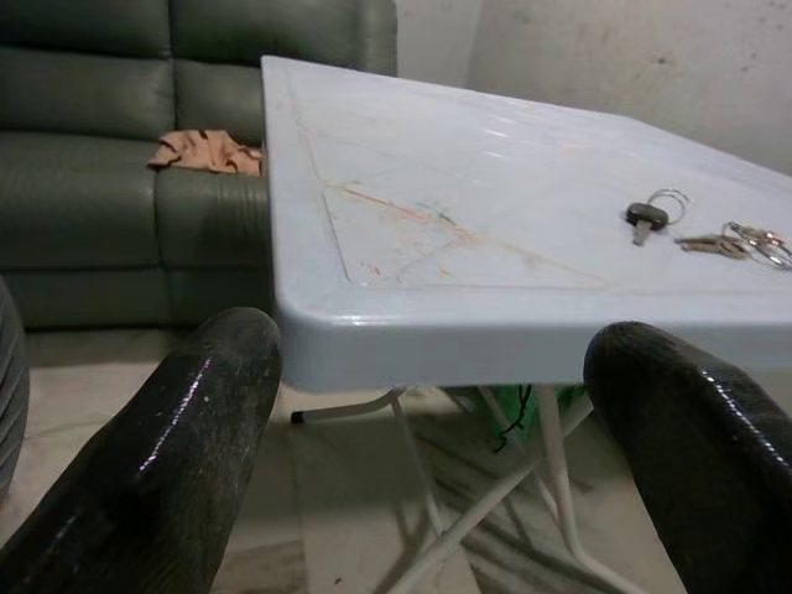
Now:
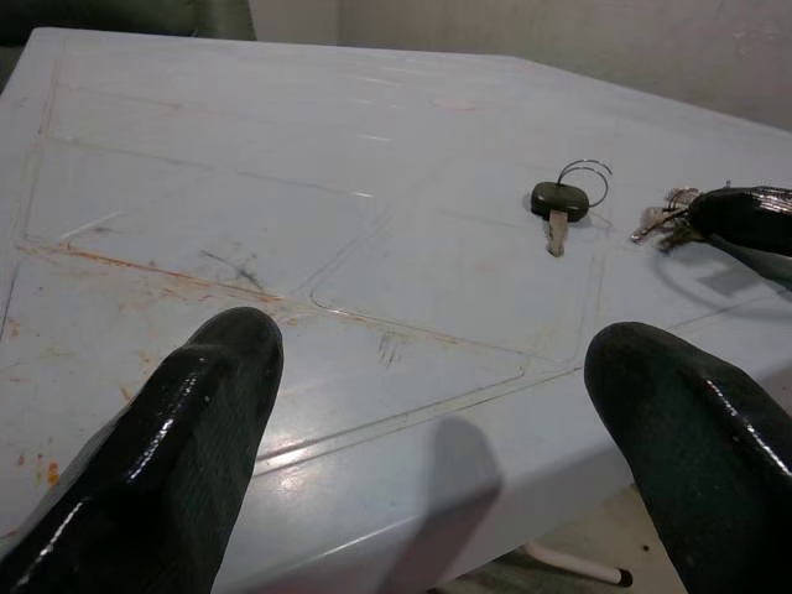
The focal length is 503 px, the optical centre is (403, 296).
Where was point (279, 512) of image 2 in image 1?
[481, 303]
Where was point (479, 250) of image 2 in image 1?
[586, 233]
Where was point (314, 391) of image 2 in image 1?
[491, 270]
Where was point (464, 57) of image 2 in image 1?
[584, 112]
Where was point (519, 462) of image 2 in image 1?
[599, 317]
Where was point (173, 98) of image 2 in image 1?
[369, 115]
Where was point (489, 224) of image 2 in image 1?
[594, 222]
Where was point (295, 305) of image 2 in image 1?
[474, 235]
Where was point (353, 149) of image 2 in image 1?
[498, 165]
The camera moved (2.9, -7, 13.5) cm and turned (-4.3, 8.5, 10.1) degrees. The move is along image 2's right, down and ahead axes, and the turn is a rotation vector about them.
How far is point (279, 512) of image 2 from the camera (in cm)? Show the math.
In image 1: (481, 303)
Lens distortion: small
With the camera's turn undone = (481, 303) rotated by (4.3, -8.5, -10.1) degrees = (403, 258)
Disparity in y = 258 - 512 = -254 px
Pixels from centre = 258 - 296 = -38 px
Depth = (focal length × move down - pixels from centre × move ahead) / disparity = (503 × (-7) - (-38) × 13.5) / (-254) = (-3521 - (-513)) / (-254) = -3008 / (-254) = 11.8 cm
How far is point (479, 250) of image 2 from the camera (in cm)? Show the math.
In image 1: (586, 233)
Lens distortion: small
With the camera's turn undone = (586, 233) rotated by (4.3, -8.5, -10.1) degrees = (491, 174)
Disparity in y = 174 - 250 = -76 px
Pixels from centre = 174 - 296 = -122 px
Depth = (focal length × move down - pixels from centre × move ahead) / disparity = (503 × (-7) - (-122) × 13.5) / (-76) = (-3521 - (-1647)) / (-76) = -1874 / (-76) = 24.7 cm
